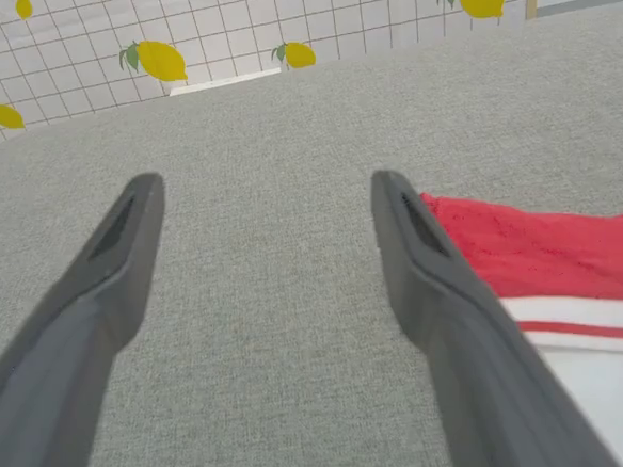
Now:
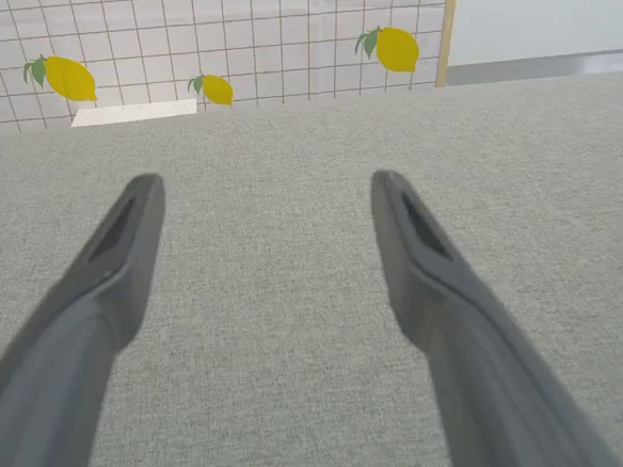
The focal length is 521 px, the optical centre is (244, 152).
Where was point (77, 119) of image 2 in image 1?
[170, 98]
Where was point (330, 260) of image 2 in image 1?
[446, 176]
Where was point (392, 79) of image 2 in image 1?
[477, 27]
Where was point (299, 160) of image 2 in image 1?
[402, 96]
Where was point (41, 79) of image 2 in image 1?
[135, 64]
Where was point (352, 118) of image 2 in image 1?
[449, 55]
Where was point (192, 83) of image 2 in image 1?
[275, 52]
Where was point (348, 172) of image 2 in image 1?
[452, 101]
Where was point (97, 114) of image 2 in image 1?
[188, 92]
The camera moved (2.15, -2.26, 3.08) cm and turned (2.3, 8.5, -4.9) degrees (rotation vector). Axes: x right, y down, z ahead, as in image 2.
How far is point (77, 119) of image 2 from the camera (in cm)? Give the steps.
In image 1: (170, 98)
Lens distortion: small
With the camera's turn undone = (170, 98) rotated by (-2.3, -8.5, 4.9) degrees = (94, 108)
Disparity in x = 94 - 77 = 17 px
Pixels from centre = 94 - 244 = -150 px
Depth = (focal length * move right - pixels from centre * move ahead) / disparity = (521 * 2.15 - (-150) * 3.08) / 17 = (1120.15 - (-462)) / 17 = 1582.15 / 17 = 93.1 cm
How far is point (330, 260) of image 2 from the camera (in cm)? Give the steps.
In image 1: (446, 176)
Lens distortion: small
With the camera's turn undone = (446, 176) rotated by (-2.3, -8.5, 4.9) degrees = (358, 209)
Disparity in y = 209 - 260 = -51 px
Pixels from centre = 209 - 152 = 57 px
Depth = (focal length * move down - pixels from centre * move ahead) / disparity = (521 * (-2.26) - 57 * 3.08) / (-51) = (-1177.46 - 175.56) / (-51) = -1353.02 / (-51) = 26.5 cm
